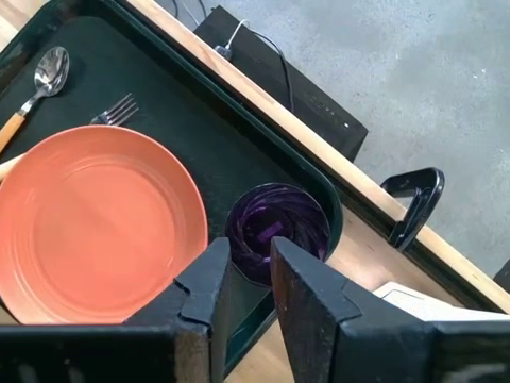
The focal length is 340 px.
vertical distance from gripper axis to the fork near (119, 109) (gripper frame), in mm?
2mm up
State the distance between the gripper fingertips and the black clamp near (417, 202). Report lengths in mm.
335mm
If you want to line up with the fork near (119, 109), is it a left or a right move?
left
